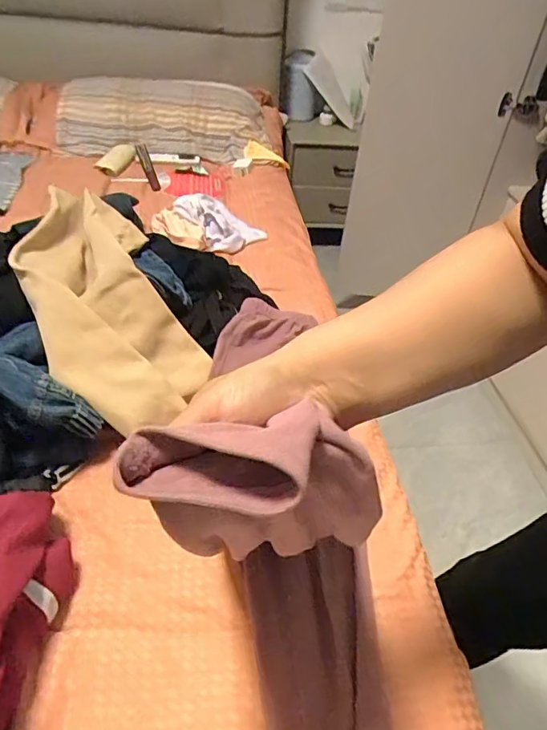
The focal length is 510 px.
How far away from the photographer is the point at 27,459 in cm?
67.3

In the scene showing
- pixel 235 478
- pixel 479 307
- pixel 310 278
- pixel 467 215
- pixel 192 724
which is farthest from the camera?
pixel 467 215

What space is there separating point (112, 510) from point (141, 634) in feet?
0.567

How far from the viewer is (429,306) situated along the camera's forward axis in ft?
1.078

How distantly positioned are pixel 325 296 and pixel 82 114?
1.355m

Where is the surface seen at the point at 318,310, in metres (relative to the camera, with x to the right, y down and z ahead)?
(0.090, -0.108, 1.015)

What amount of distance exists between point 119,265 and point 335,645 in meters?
0.593

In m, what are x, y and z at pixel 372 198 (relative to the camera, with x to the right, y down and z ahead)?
(0.289, -0.485, 1.486)

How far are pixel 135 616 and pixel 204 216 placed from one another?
92.6 cm

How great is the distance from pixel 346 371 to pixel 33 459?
0.531 meters

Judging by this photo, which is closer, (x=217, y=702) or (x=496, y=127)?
(x=217, y=702)

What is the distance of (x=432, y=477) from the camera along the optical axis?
1328 mm

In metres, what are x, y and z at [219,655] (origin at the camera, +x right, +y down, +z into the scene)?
(-0.057, 0.308, 0.541)

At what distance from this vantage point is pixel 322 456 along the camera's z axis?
0.282 metres

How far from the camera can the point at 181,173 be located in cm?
159.8

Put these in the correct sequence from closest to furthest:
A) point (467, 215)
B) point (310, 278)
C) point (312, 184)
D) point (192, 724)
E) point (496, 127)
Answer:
1. point (192, 724)
2. point (310, 278)
3. point (496, 127)
4. point (467, 215)
5. point (312, 184)

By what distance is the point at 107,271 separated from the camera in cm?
77.8

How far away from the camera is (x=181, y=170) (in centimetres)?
160.5

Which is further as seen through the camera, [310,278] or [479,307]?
[310,278]

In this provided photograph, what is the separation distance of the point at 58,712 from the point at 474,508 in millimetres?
1125

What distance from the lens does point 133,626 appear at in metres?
0.559

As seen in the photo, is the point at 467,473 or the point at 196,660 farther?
the point at 467,473

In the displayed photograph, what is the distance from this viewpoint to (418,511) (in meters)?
1.315
